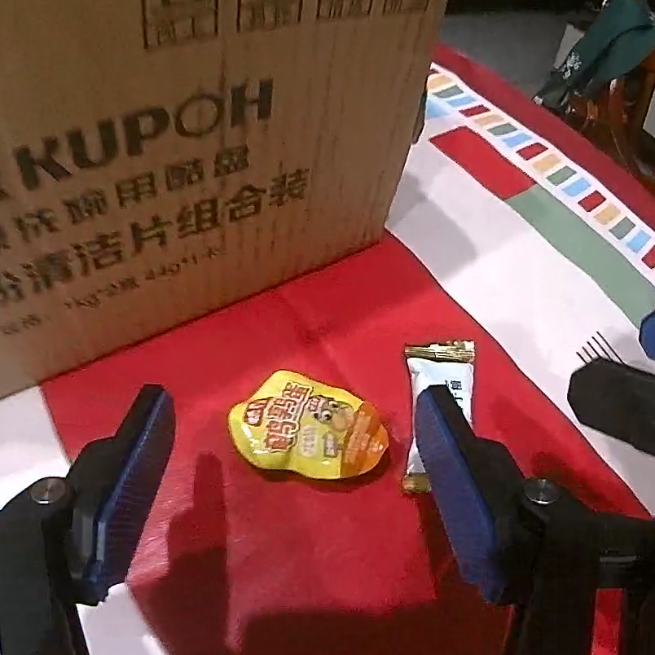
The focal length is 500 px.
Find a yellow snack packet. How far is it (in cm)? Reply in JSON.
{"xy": [306, 427], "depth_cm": 13.9}
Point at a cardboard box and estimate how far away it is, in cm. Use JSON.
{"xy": [25, 122], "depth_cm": 8.9}
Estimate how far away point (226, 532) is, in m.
0.13
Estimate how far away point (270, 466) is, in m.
0.14
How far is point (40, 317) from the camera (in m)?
0.13
